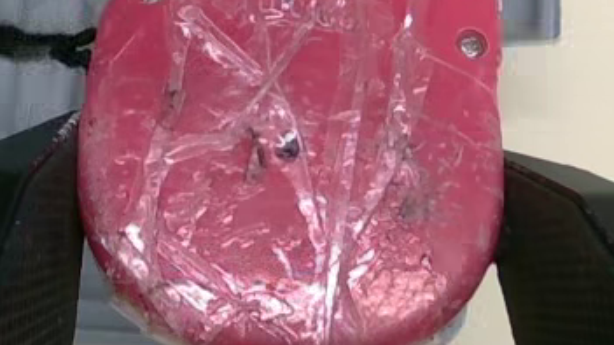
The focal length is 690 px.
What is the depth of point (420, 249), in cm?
8.6
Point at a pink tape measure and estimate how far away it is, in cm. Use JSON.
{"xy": [293, 167], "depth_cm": 8.9}
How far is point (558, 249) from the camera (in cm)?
8.3
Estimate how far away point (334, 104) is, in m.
0.09
